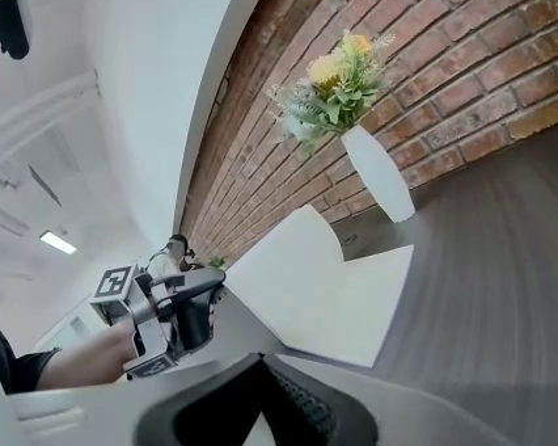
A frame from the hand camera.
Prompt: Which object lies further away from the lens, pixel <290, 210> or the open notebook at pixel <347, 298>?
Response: The more distant is pixel <290, 210>.

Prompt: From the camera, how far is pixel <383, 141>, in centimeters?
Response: Around 50 cm.

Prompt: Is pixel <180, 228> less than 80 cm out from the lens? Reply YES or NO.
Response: NO.

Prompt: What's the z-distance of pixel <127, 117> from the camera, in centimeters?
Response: Its depth is about 113 cm.

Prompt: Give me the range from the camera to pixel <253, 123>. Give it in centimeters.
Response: 74 cm from the camera.

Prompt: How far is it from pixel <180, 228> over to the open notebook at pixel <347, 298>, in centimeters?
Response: My estimate is 215 cm.

